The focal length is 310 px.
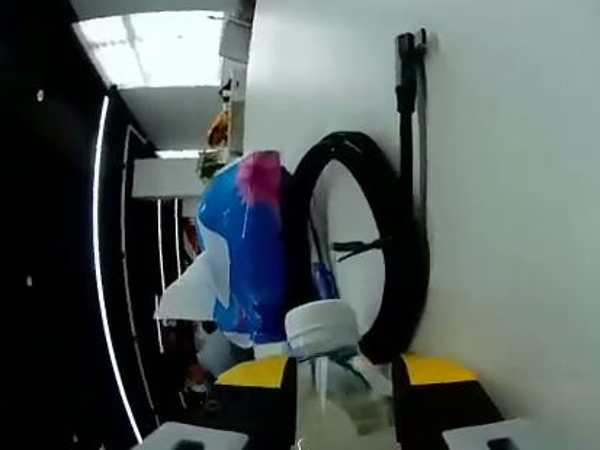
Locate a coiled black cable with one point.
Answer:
(379,240)

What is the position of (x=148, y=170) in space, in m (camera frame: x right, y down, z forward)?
(-2.981, -1.009, 5.438)

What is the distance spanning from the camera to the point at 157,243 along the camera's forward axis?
18.243ft

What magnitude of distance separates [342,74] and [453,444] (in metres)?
0.194

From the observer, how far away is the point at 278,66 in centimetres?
38.8

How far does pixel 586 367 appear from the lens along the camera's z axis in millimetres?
43

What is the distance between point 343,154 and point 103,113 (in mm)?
4749

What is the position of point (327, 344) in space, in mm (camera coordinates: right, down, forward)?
(10, 50, 122)

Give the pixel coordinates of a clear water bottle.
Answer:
[337, 428]

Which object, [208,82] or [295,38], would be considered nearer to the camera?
[295,38]

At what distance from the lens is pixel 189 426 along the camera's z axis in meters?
0.065

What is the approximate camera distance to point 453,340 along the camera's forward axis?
0.092 m

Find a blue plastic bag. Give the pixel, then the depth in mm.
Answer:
(241, 244), 211 mm

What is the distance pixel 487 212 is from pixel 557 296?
3.3cm

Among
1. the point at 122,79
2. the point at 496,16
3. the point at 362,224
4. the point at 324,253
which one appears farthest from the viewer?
the point at 122,79

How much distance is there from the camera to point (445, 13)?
8.4 centimetres

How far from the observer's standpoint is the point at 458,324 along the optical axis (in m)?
0.090

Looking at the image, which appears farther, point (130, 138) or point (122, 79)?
point (130, 138)

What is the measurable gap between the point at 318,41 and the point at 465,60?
17.6 centimetres

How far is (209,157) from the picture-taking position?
3285 millimetres
